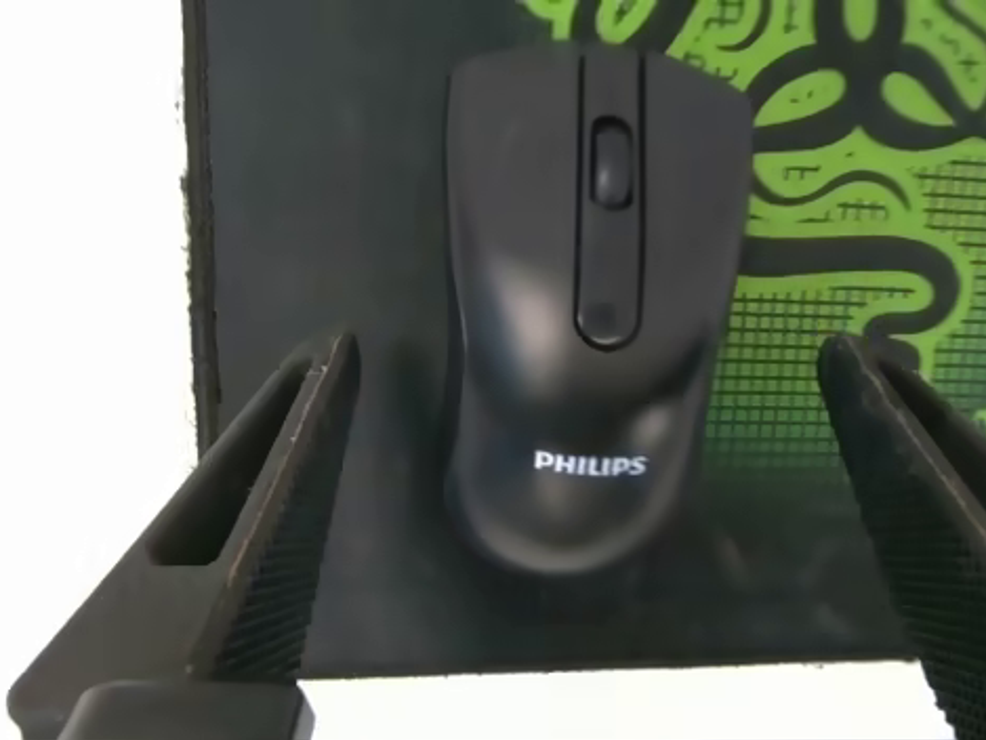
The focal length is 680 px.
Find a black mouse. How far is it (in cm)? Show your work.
Location: (598, 135)
Edges: (599, 47), (599, 566)
Span in the image = 566 − 47 = 519 px
True span ≈ 9.6 cm
Depth = focal length × true span ÷ span in the image = 680 × 9.6 ÷ 519 = 12.6 cm
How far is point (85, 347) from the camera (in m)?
0.142
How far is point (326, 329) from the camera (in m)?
0.145
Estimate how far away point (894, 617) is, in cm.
17.7
